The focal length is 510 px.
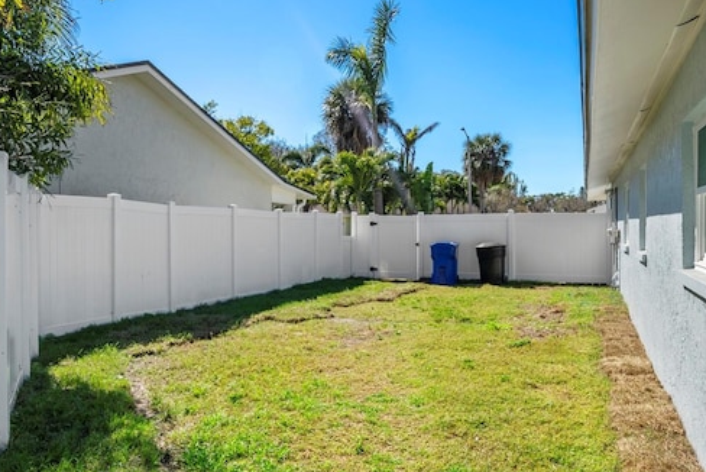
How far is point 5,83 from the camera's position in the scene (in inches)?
220

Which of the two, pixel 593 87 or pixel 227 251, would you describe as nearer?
pixel 593 87

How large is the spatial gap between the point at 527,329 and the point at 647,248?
7.66ft

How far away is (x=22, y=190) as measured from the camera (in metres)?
4.97

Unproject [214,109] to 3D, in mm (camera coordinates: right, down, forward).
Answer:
(-7917, -7288, 29680)

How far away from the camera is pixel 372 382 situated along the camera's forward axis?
17.1 ft

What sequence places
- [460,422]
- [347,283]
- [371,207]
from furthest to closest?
[371,207], [347,283], [460,422]

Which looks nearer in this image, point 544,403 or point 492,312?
point 544,403

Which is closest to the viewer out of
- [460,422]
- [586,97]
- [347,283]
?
[460,422]

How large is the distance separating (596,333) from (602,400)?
3.09 metres

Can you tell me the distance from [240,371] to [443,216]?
1028 centimetres

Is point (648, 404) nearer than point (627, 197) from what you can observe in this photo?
Yes

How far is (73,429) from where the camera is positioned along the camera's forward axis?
392 cm

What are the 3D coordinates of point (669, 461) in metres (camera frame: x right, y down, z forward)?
(2.08, 1.48, 3.27)

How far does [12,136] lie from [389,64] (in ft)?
58.0

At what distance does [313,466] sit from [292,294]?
8270 mm

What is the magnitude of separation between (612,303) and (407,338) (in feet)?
17.2

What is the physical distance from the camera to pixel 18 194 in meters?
4.76

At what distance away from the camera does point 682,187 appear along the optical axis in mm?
3819

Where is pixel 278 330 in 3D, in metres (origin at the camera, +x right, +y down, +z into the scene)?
(-1.12, 1.44, 7.78)

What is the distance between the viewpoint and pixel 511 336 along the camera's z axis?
283 inches

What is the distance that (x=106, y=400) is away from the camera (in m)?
4.58

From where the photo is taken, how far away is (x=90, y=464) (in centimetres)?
336
